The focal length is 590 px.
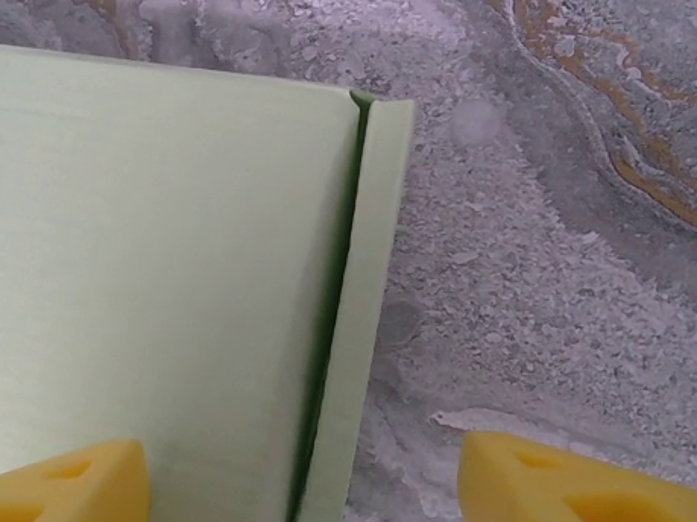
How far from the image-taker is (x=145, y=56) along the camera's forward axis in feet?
0.541

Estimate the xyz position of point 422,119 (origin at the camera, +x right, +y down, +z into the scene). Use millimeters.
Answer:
(19, -37, 154)

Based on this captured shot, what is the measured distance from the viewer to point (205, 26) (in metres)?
0.163

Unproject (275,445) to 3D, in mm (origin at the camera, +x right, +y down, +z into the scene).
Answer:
(-12, 31, 100)

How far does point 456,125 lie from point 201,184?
7.3 cm

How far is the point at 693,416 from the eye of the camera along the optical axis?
14.2 cm

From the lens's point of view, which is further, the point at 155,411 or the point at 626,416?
the point at 626,416

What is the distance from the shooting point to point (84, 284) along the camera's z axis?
0.106m

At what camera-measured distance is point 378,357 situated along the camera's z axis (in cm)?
15.1

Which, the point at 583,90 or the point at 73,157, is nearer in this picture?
the point at 73,157

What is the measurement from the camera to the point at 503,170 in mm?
151

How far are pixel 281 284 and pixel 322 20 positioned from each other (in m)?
0.089

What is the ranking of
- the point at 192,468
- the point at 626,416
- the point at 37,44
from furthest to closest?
the point at 37,44 → the point at 626,416 → the point at 192,468

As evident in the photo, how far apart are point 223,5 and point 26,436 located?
0.404 ft

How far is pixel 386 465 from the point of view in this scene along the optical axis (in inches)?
5.87

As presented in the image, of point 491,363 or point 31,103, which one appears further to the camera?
point 491,363

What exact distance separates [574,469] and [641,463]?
0.076 m

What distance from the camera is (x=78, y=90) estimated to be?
0.379ft

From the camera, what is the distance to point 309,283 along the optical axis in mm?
106

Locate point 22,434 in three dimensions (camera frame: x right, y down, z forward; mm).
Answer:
(-57, 31, 100)

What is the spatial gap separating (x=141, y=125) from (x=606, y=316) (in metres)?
0.114

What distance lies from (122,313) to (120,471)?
0.032m

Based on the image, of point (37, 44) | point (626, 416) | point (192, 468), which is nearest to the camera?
point (192, 468)
